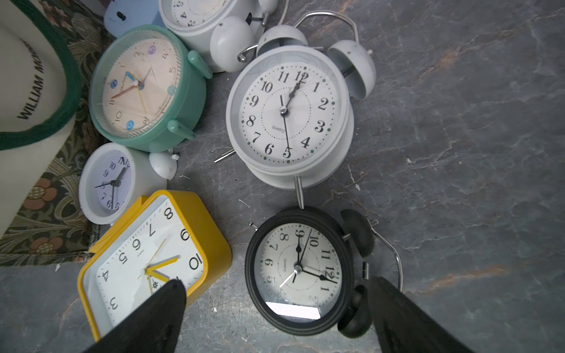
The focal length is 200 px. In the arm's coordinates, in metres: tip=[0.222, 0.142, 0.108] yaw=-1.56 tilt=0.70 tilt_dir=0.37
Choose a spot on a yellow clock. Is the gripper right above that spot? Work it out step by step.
Yellow clock: at (165, 241)
Spot straight below the gripper: (300, 261)
Offset right in the picture ≈ -0.139 m
Offset up in the picture ≈ 0.008 m
Picture right, in the arm's axes = (cos(yaw), sin(yaw)) = (cos(-1.56), sin(-1.56)) = (0.011, -1.000)
Picture up, in the arm's axes = (-sin(yaw), cos(yaw)) = (1.000, 0.011)
Move = offset right × picture right + offset up × picture up = -0.139 × (0.011, -1.000) + 0.008 × (1.000, 0.011) = (0.006, 0.139) m
Target = tip + move = (0.222, 0.142) + (0.006, 0.139) = (0.228, 0.281) m
Distance to move = √(0.006² + 0.139²) = 0.139 m
Lined up (within 0.02 m)? 0.139 ≥ 0.02, so no
